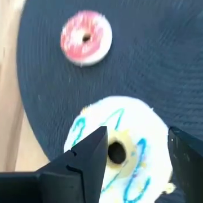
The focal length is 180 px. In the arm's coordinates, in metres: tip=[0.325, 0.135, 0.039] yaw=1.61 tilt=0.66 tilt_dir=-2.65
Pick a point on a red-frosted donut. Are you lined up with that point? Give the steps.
Red-frosted donut: at (86, 37)
Where the gripper would land, going straight down: (149, 135)
Gap right in the image ≈ -0.049 m
Gap up in the image ≈ 0.083 m
Image right, in the arm's axes = (cos(yaw), sin(yaw)) = (cos(1.61), sin(1.61)) = (-0.039, 0.999)
Image up, in the arm's axes = (-sin(yaw), cos(yaw)) = (-0.999, -0.039)
Move = gap right × image right + gap up × image up = -0.049 × (-0.039, 0.999) + 0.083 × (-0.999, -0.039) = (-0.081, -0.052) m
New position = tip + move = (0.325, 0.135) + (-0.081, -0.052) = (0.244, 0.083) m
Distance to move = √((-0.081)² + (-0.052)²) = 0.096 m
Lined up (within 0.02 m)? 0.096 ≥ 0.02, so no
